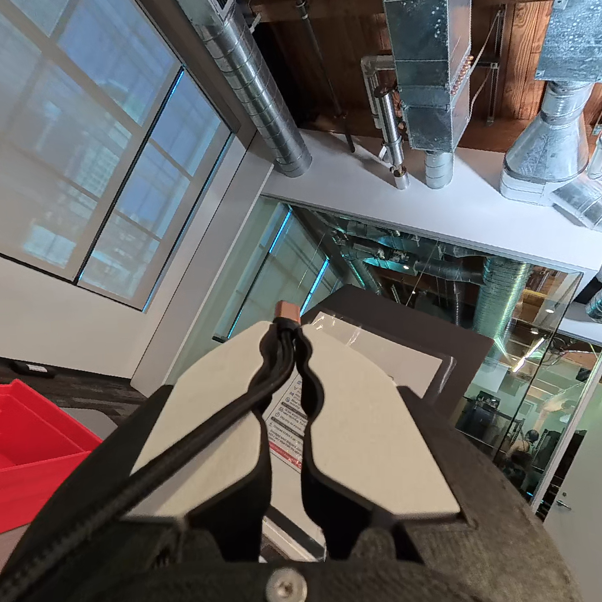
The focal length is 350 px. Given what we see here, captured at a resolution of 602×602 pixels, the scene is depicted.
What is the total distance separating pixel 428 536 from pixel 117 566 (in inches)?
2.05

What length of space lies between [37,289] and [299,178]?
2.504 meters

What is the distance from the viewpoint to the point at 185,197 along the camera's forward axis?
11.736ft

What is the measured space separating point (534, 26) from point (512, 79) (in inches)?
14.33

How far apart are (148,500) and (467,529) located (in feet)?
0.193

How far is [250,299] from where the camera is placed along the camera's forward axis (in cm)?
488.8

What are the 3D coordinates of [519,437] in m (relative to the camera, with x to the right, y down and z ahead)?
(2.540, 1.614, 3.991)

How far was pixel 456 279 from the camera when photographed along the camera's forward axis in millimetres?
4440

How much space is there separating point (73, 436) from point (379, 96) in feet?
8.301

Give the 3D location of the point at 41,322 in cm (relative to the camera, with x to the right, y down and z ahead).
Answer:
(-206.1, 18.5, 270.4)

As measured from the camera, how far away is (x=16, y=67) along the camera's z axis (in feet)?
7.585

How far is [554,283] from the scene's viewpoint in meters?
3.081

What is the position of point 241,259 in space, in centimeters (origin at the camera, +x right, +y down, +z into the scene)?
(-66.6, -42.1, 389.3)

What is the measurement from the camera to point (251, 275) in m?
4.764

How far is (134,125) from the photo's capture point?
2.992 metres

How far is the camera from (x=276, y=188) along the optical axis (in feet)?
12.319

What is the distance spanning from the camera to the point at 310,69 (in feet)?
11.520
